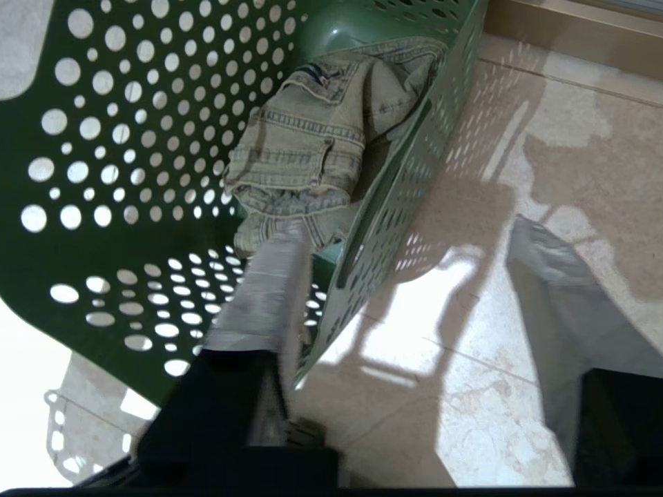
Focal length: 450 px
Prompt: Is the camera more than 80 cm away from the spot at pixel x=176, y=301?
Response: no

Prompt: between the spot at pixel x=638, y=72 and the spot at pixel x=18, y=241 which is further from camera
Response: the spot at pixel x=638, y=72

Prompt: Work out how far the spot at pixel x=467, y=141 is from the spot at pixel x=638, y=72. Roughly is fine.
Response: about 19 cm

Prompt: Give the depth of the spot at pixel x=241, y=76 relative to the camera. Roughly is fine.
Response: about 51 cm

